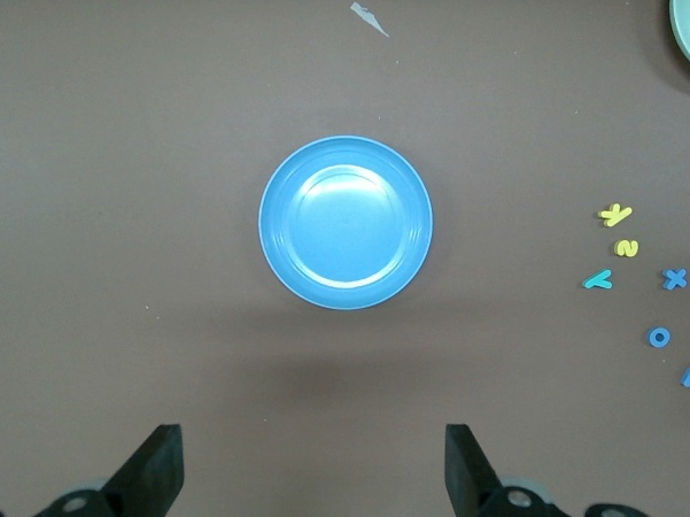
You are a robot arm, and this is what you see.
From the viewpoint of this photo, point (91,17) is 0.503 metres away.
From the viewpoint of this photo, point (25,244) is 0.529 metres away.
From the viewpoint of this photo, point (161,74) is 0.511 metres away.
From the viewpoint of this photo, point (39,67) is 0.508 metres away.
